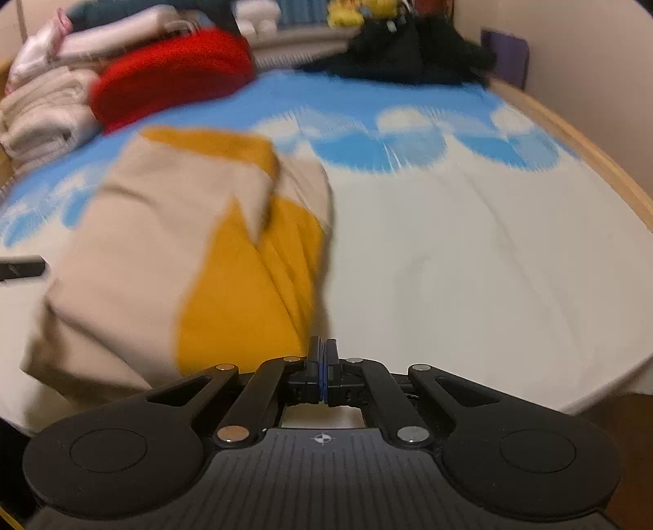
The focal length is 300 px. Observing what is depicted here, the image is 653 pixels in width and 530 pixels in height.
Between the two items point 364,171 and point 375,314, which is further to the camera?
point 364,171

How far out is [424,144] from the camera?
515 mm

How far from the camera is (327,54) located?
3.196ft

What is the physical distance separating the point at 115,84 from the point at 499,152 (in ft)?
3.63

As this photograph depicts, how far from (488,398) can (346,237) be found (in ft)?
0.99

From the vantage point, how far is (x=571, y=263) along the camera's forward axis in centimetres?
30.3

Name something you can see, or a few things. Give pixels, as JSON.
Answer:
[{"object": "garment", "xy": [245, 285]}]

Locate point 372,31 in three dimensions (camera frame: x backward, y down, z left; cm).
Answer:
(-88.8, -92.9, -18.1)

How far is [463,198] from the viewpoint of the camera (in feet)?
1.31

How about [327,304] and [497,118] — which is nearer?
[327,304]

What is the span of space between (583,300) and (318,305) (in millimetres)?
315

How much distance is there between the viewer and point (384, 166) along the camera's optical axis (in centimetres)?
46.5

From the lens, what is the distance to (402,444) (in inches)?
2.13

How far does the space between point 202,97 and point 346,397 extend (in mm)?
1042

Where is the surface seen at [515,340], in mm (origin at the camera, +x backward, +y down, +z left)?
(-252, 64, -185)

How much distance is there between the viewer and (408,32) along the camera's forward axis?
29.62 inches

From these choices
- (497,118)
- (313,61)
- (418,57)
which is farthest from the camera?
(313,61)

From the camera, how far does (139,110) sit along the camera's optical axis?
799mm
